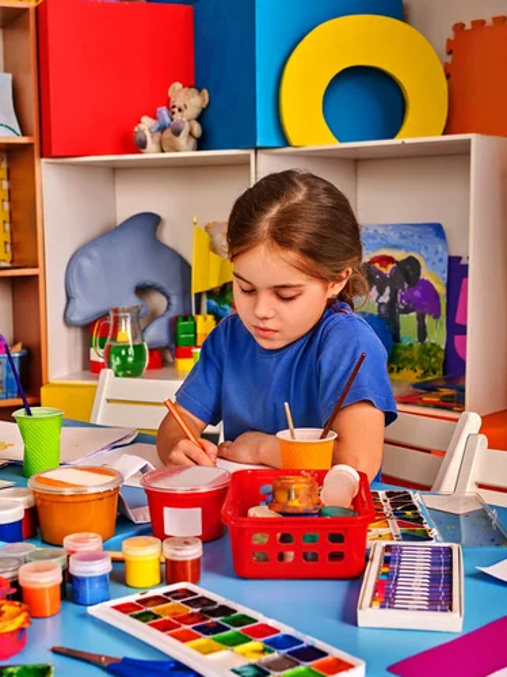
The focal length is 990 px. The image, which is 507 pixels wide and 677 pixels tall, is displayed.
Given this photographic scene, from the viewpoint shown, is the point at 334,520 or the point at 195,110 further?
the point at 195,110

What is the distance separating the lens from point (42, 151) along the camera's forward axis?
290 cm

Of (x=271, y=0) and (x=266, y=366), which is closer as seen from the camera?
(x=266, y=366)

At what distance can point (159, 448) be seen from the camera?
1.64 metres

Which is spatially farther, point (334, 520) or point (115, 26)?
point (115, 26)

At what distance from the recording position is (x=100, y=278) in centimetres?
299

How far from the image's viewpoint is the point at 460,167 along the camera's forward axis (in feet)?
8.66

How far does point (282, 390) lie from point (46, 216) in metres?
1.44

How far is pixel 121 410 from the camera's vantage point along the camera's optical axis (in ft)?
7.18

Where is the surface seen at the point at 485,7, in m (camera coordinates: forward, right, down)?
(2.57, 0.60, -0.85)

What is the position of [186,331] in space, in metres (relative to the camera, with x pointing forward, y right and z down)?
(2.91, -0.20, -0.02)

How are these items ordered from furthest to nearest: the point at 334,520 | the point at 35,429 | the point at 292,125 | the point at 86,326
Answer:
the point at 86,326 → the point at 292,125 → the point at 35,429 → the point at 334,520

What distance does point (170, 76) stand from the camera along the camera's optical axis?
288 cm

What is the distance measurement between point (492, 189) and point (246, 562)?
1.48 meters

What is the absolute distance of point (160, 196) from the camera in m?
3.17

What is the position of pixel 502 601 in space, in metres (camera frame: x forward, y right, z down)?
(1.01, 0.26, 0.27)

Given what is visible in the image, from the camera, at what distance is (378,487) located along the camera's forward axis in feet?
4.75

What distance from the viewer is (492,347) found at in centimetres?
236

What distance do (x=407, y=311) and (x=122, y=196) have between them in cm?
105

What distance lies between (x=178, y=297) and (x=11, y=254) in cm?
54

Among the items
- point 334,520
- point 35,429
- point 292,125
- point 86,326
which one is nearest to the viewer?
point 334,520

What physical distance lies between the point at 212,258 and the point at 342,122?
1.86 ft

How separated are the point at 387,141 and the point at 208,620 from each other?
172 cm
